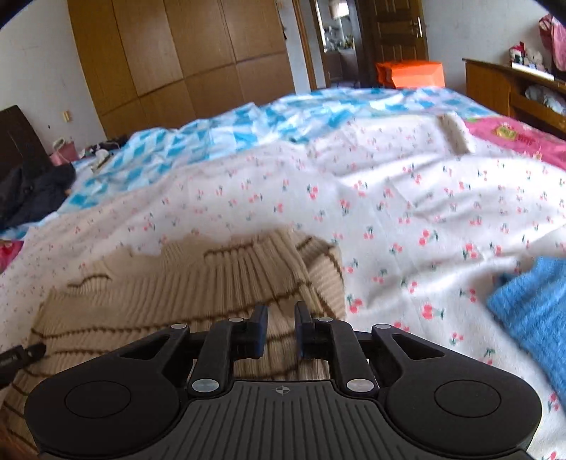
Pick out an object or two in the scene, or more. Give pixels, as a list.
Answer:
- blue knit (531,311)

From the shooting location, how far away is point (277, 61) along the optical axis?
1740 millimetres

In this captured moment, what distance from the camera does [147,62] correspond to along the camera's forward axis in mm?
1507

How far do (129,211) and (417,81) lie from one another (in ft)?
3.56

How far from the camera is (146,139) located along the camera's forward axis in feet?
2.90

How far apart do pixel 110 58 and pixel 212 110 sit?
1065mm

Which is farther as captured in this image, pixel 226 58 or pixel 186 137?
pixel 226 58

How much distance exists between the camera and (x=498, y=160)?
256 millimetres

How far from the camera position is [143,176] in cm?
56.5

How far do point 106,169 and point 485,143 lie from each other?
3.925ft

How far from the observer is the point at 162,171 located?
572mm

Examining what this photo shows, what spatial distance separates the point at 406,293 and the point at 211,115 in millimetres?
2152

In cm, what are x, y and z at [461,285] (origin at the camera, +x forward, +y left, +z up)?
(17.3, -14.0, -3.2)

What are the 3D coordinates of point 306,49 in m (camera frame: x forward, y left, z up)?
(2.109, -0.232, 1.957)

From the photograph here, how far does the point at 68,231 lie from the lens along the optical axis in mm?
434

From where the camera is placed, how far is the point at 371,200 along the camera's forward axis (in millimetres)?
261

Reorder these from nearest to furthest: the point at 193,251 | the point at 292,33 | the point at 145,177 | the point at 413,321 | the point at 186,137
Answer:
the point at 413,321 < the point at 193,251 < the point at 145,177 < the point at 186,137 < the point at 292,33

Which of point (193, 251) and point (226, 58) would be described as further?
point (226, 58)
